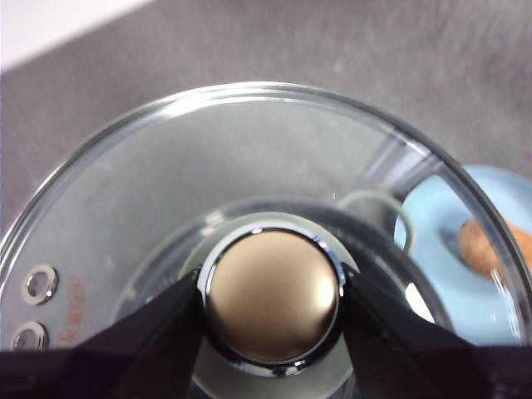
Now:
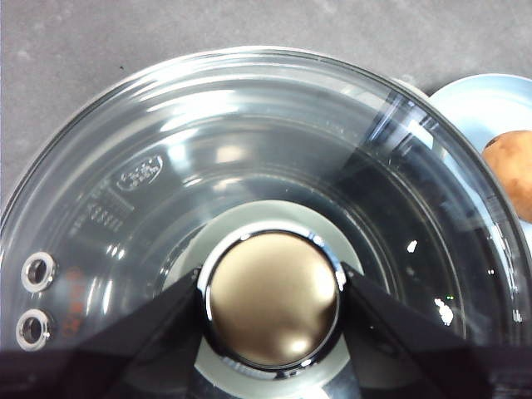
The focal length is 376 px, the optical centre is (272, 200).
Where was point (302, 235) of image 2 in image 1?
moved
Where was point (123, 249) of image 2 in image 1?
hidden
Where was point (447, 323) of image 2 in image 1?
hidden
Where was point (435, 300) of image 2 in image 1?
hidden
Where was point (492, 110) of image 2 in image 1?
hidden
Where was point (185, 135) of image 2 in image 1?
hidden
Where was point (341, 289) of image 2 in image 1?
moved
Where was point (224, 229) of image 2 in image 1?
moved
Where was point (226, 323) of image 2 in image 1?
moved
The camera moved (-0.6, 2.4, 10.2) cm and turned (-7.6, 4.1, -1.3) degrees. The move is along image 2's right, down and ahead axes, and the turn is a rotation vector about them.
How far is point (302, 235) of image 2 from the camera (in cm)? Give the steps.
Same point in image 1: it moved, so can't triangulate
Depth ≈ 10.7 cm
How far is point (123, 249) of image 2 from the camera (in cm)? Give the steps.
Same point in image 1: hidden, so can't triangulate
Depth ≈ 15.6 cm
